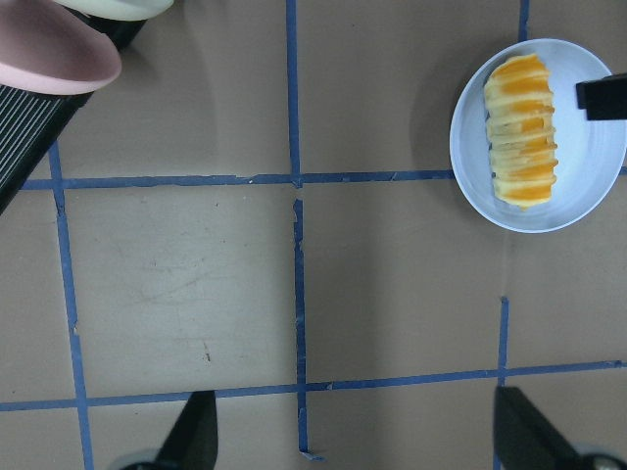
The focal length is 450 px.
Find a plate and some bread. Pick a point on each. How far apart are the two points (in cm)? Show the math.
Plate: at (591, 146), depth ≈ 50.7 cm
Bread: at (519, 97), depth ≈ 44.4 cm
Offset across the image ≈ 11.4 cm
Depth offset = 50.7 - 44.4 = 6.3 cm
Straight-line distance = √(offset across the image² + depth offset²) = √(11.4² + 6.3²) = 13.0 cm
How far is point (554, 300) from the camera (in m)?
0.538
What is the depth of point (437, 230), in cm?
50.7
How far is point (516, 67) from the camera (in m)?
0.447
